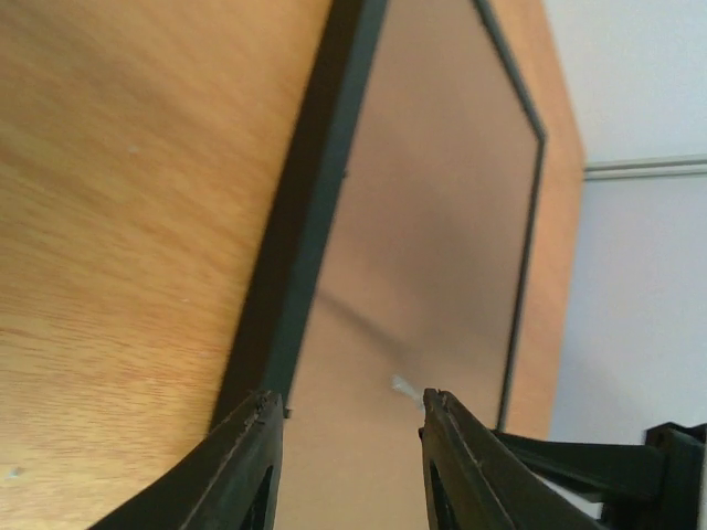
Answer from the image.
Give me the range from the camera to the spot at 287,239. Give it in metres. Around 0.196 m.
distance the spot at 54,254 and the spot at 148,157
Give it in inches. Around 1.8 in.
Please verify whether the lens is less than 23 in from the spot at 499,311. Yes.
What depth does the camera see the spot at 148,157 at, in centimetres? Around 15.8 cm.
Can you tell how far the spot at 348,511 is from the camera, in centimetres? Around 24.2 cm.
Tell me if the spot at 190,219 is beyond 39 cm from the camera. No.
